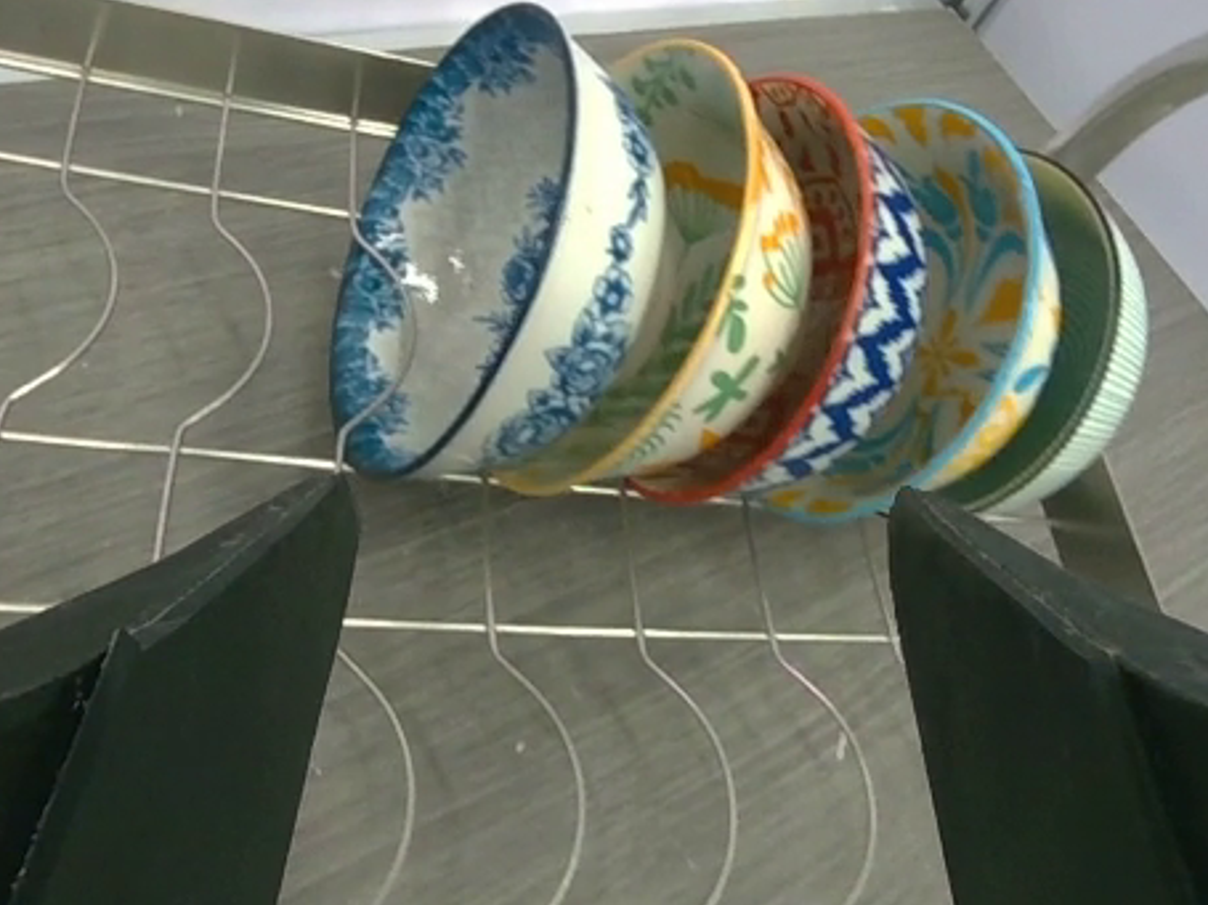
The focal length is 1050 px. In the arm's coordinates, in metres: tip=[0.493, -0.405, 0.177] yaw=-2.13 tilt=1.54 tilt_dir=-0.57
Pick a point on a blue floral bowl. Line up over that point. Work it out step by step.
Blue floral bowl: pixel (513, 210)
Spot straight below the gripper: (406, 803)
Offset right in the image ≈ -0.004 m
Offset up in the image ≈ 0.137 m
Image right, in the arm's axes = (cos(yaw), sin(yaw)) = (cos(-2.13), sin(-2.13)) = (-0.531, -0.848)
Image up, in the arm's axes = (-sin(yaw), cos(yaw)) = (0.848, -0.531)
Move = offset right × image right + offset up × image up = -0.004 × (-0.531, -0.848) + 0.137 × (0.848, -0.531) = (0.118, -0.069) m
Target = tip + move = (0.493, -0.405) + (0.118, -0.069) = (0.611, -0.474) m
Length of the move = √(0.118² + (-0.069)²) = 0.137 m
Lined up before the move (within 0.02 m)? 0.137 ≥ 0.02, so no
